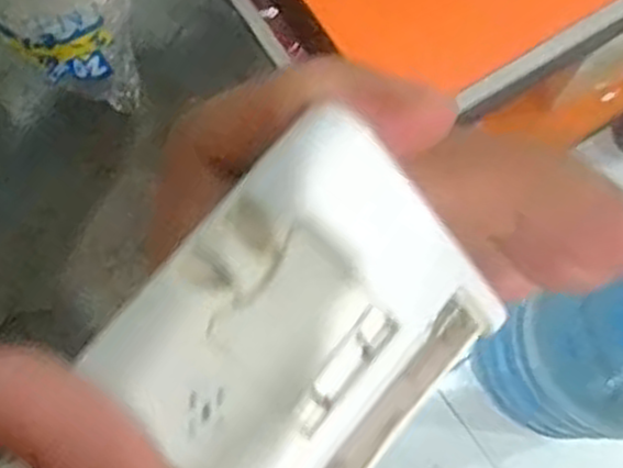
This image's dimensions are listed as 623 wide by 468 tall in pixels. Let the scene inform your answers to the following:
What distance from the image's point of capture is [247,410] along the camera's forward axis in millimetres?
124

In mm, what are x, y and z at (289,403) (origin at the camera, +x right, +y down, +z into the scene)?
(-3, 25, 127)

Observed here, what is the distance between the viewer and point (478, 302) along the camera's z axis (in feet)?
0.48

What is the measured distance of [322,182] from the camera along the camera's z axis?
0.409ft

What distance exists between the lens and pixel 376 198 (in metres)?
0.13

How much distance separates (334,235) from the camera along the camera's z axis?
0.417 feet

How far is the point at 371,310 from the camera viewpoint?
0.437ft

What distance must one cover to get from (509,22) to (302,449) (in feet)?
2.42

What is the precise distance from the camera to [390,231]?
132 millimetres

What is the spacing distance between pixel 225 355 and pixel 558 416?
3.850 feet

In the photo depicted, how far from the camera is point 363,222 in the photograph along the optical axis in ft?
0.42

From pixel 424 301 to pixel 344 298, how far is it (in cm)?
1.5

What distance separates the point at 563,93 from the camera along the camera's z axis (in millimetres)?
1337

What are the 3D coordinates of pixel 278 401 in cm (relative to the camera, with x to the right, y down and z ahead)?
(-0.5, 2.5, 12.6)

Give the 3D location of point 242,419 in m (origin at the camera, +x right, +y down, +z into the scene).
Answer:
(-0.010, 0.027, 0.123)

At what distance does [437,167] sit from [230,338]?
44 mm
